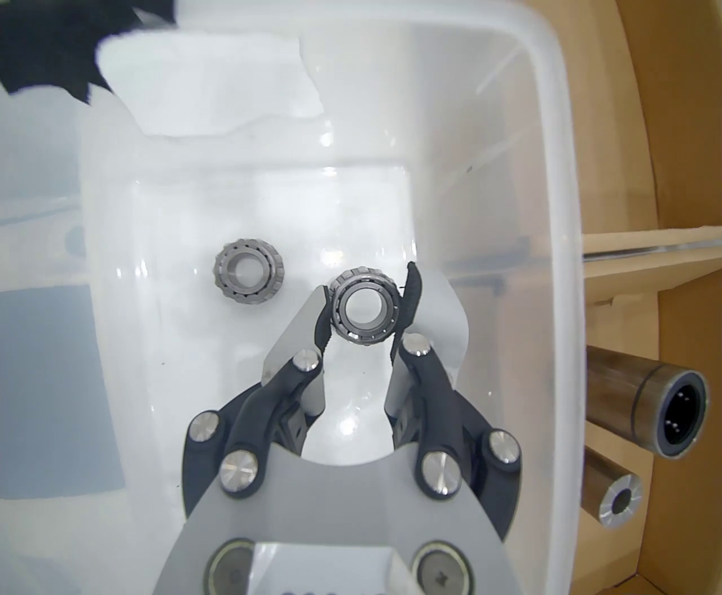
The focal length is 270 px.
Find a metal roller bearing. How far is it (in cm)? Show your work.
Position in the image: (259, 251)
Endpoints: (214, 271), (284, 271)
Size in the image = 284 − 214 = 70 px
Physical size ≈ 3.7 cm
Depth = focal length × physical size / size in the image = 270 × 3.7 / 70 = 14.3 cm
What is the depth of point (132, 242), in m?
0.153
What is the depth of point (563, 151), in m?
0.081
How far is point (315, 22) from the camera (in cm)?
7.5
